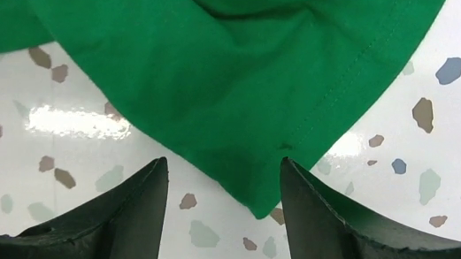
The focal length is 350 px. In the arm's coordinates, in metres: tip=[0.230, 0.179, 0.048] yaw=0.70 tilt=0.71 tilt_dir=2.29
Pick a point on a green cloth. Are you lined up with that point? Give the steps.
Green cloth: at (242, 32)
Where the gripper would land if it went straight down: (225, 149)
Offset right in the picture ~ 0.008 m
Offset up in the picture ~ 0.060 m
Picture right, in the arm's axes = (cos(yaw), sin(yaw)) = (cos(0.70), sin(0.70)) = (0.765, 0.644)
Picture up, in the arm's axes = (-sin(yaw), cos(yaw)) = (-0.644, 0.765)
Move = offset right * picture right + offset up * picture up = 0.008 * (0.765, 0.644) + 0.060 * (-0.644, 0.765) = (-0.033, 0.051) m
Target = tip + move = (0.230, 0.179) + (-0.033, 0.051) = (0.197, 0.230) m
Distance to move = sqrt((-0.033)**2 + 0.051**2) = 0.061 m
Lined up (within 0.02 m)? 0.061 >= 0.02, so no
